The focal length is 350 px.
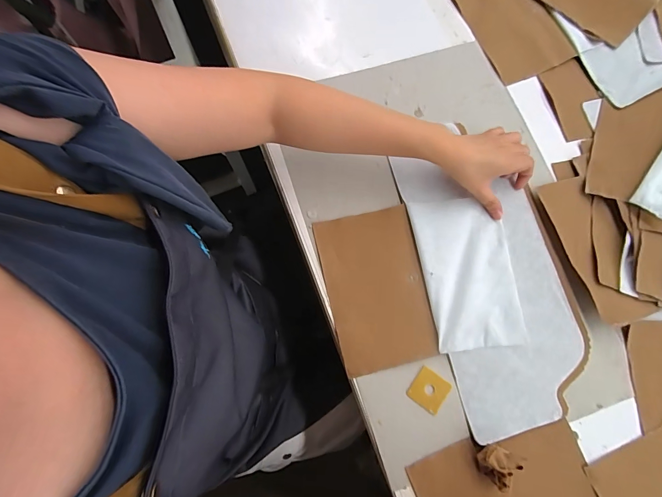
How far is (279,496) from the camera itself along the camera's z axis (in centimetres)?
68.9

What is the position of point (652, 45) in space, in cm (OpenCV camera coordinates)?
(49.5, -31.3, 53.5)

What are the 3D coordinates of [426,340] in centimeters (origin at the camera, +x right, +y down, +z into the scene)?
(12.1, 11.7, 44.0)

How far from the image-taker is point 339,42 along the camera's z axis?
1.785 ft

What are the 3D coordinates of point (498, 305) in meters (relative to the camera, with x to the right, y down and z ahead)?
(0.221, 0.075, 0.458)

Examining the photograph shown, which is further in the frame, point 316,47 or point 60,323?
point 316,47

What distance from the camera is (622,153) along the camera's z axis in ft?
1.613

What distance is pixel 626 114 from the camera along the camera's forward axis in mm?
518

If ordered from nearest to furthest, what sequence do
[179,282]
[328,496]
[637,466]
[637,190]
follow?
1. [179,282]
2. [637,466]
3. [637,190]
4. [328,496]

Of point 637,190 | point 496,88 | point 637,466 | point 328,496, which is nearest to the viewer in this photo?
point 637,466

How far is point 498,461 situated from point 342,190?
37.1cm

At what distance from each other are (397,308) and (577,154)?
1.178ft

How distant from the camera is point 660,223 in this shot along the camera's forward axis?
1.503 ft

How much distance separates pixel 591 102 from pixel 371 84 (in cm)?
33.7

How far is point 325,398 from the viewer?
0.576 metres

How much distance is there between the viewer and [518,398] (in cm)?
42.6

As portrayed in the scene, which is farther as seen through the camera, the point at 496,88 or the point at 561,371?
the point at 496,88

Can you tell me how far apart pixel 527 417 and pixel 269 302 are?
1.263ft

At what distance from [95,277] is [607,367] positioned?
1.843 feet

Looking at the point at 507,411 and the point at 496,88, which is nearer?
the point at 507,411

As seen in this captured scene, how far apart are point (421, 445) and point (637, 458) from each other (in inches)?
10.13

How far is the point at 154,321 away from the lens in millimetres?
251

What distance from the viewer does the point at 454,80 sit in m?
0.530
